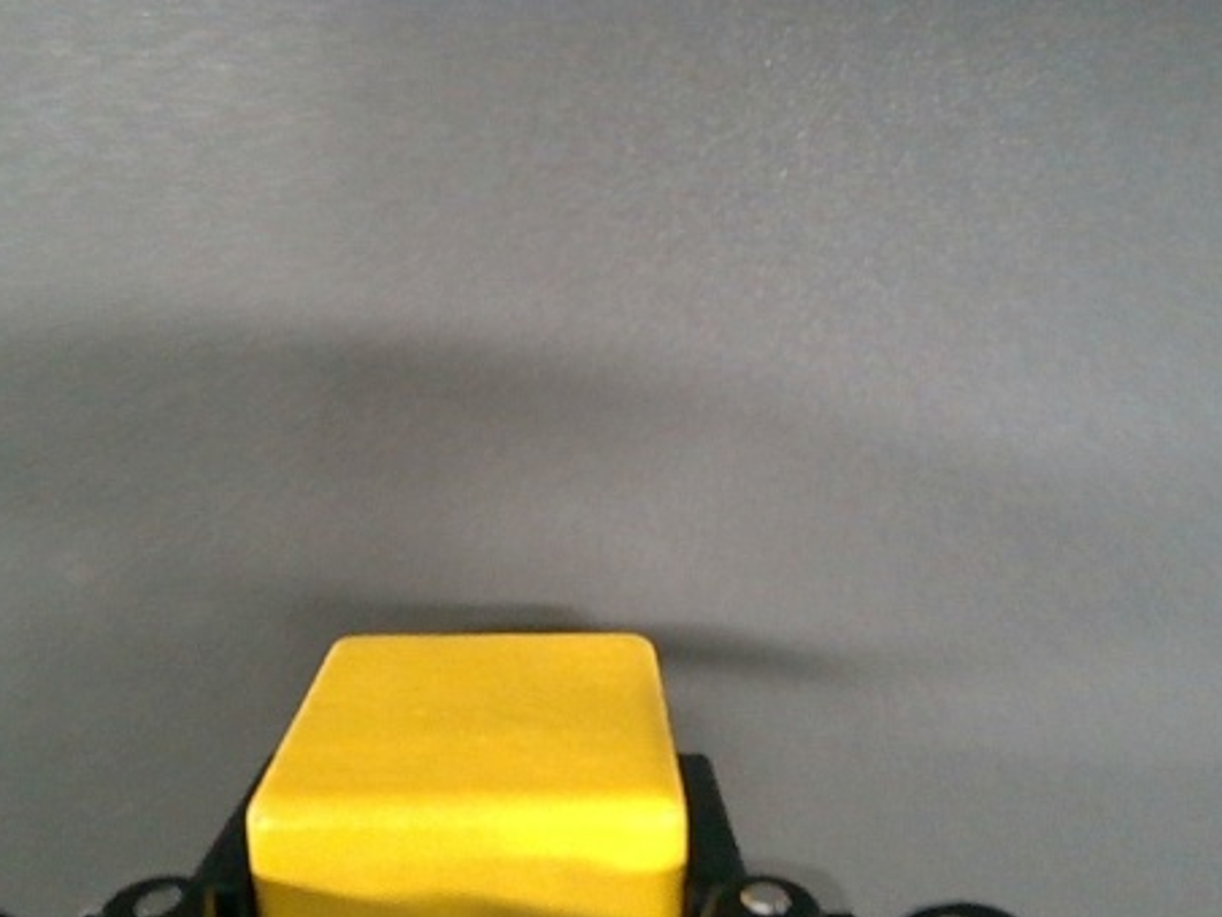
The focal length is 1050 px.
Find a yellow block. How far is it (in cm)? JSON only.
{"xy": [463, 826], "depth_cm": 11.8}
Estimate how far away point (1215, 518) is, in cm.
18.7
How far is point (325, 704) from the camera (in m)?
0.143
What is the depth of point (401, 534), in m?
0.189
